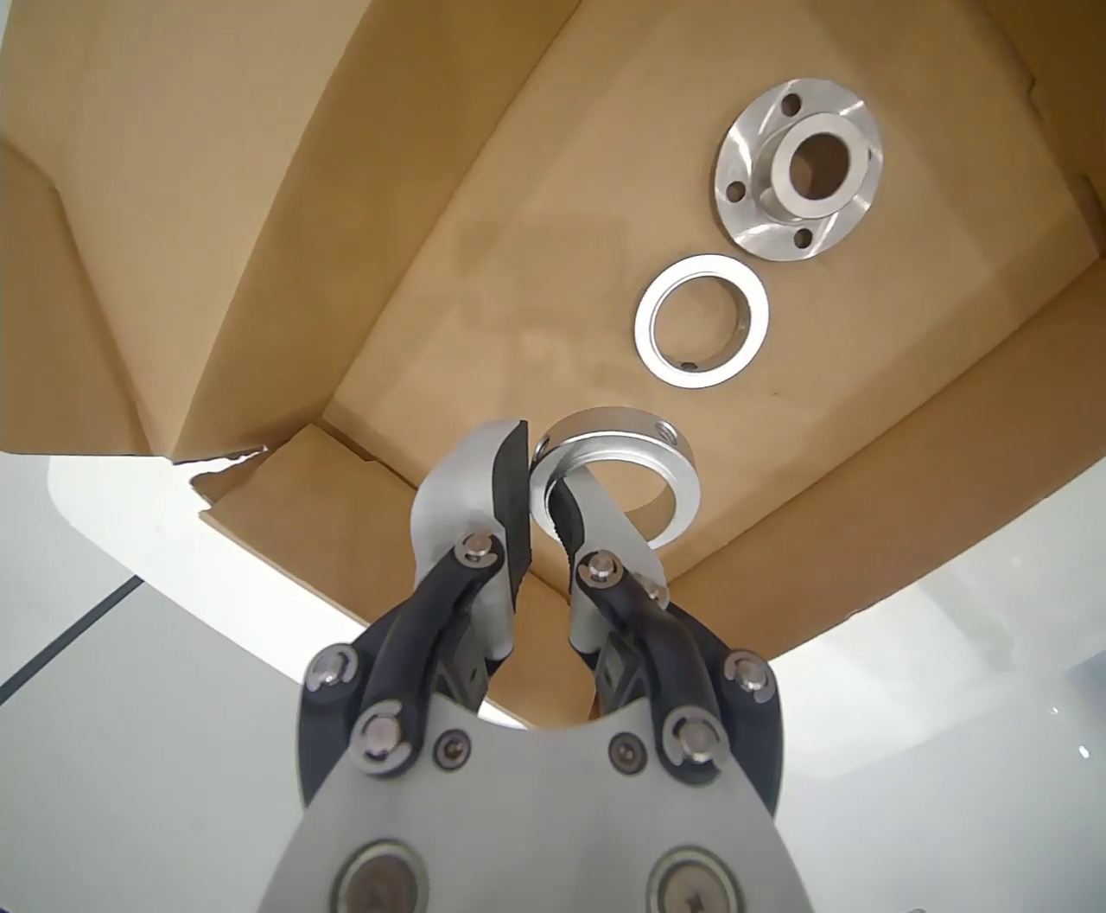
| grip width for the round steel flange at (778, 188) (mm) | 57 |
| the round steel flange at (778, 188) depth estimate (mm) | 124 |
